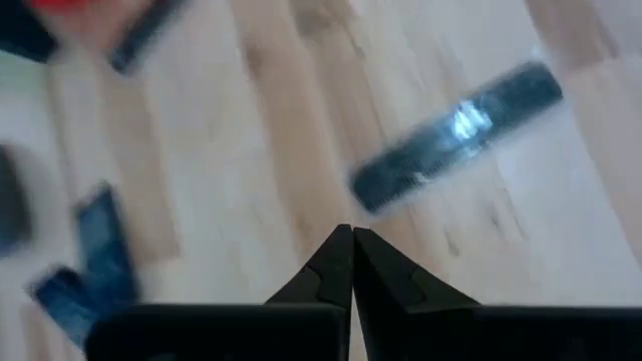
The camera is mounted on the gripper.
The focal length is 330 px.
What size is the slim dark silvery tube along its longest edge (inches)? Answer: 5.1 in
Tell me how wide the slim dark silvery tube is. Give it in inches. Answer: 1.2 in
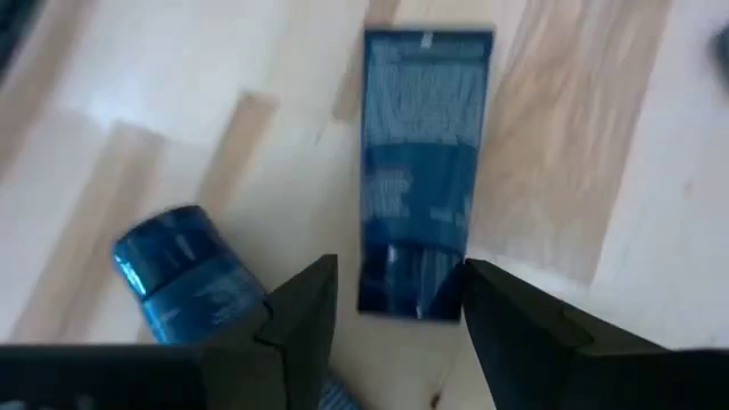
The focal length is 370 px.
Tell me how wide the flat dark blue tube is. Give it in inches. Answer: 1.3 in
